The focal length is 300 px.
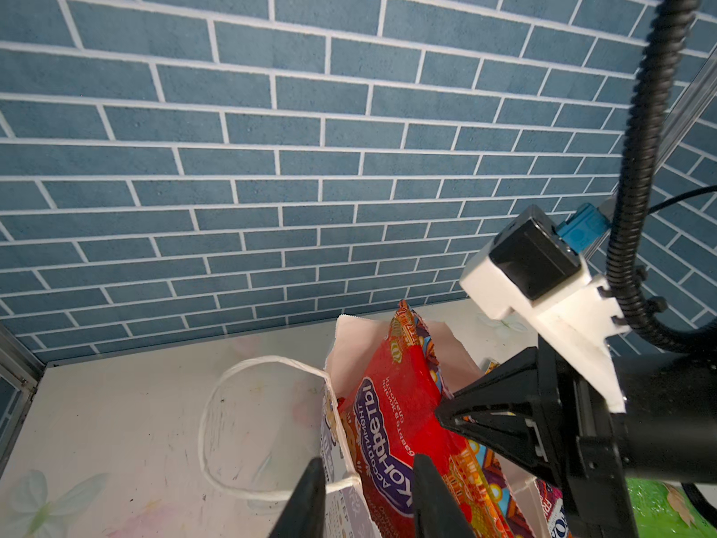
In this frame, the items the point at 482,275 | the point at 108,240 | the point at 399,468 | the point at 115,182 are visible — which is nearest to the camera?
the point at 482,275

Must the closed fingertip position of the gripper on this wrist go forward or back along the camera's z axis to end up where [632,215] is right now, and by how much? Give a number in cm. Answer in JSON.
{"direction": "forward", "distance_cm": 1.8}

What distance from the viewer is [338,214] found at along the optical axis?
0.527m

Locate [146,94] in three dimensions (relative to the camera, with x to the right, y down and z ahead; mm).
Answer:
(-239, -182, 364)

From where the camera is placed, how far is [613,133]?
0.593 m

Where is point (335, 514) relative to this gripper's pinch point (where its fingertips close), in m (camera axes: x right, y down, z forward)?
(-0.023, 0.159, 0.180)

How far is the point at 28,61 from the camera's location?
1.064 feet

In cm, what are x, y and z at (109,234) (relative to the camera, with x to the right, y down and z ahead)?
(-35.3, -4.5, 44.3)

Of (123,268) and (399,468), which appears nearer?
(399,468)

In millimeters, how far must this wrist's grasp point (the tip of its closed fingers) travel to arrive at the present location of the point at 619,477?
117

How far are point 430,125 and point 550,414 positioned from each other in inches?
16.76

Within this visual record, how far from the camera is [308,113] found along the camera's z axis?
0.421 metres

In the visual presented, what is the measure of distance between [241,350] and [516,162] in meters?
0.619

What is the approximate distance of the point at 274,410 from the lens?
0.503 meters

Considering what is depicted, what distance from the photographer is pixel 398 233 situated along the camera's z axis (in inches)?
23.38

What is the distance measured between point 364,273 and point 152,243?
367 millimetres

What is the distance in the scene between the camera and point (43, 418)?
457mm

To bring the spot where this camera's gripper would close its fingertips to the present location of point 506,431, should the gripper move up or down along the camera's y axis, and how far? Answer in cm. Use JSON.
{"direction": "down", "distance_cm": 4.5}

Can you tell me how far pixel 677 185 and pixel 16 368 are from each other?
1261mm

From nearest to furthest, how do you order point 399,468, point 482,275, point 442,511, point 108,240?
1. point 442,511
2. point 482,275
3. point 399,468
4. point 108,240

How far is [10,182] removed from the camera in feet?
1.237

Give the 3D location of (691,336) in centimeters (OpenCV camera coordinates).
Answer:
(15.9, 3.0, 13.7)

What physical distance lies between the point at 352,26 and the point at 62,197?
410 millimetres

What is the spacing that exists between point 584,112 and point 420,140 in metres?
0.317

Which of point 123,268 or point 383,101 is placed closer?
point 383,101

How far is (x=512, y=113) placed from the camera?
503 millimetres

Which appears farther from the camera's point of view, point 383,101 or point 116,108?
point 383,101
